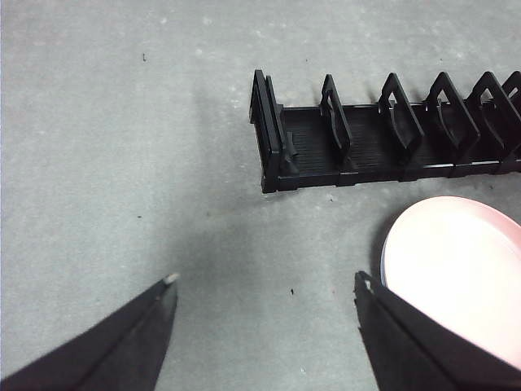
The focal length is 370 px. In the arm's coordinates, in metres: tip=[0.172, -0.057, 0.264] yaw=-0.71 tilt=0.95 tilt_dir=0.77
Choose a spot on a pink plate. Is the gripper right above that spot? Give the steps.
Pink plate: at (456, 273)
Spot straight below the gripper: (236, 385)
Error right in the picture ≈ 0.232 m
Error up in the picture ≈ 0.109 m
Picture right, in the arm's axes = (cos(yaw), sin(yaw)) = (cos(-0.71), sin(-0.71)) = (0.758, -0.652)
Picture up, in the arm's axes = (-sin(yaw), cos(yaw)) = (0.652, 0.758)
Move = error right * picture right + error up * picture up = 0.232 * (0.758, -0.652) + 0.109 * (0.652, 0.758) = (0.247, -0.069) m
New position = tip + move = (0.172, -0.057) + (0.247, -0.069) = (0.419, -0.126) m
Length of the move = sqrt(0.247^2 + (-0.069)^2) = 0.256 m
Lined up (within 0.02 m)? 0.256 >= 0.02, so no
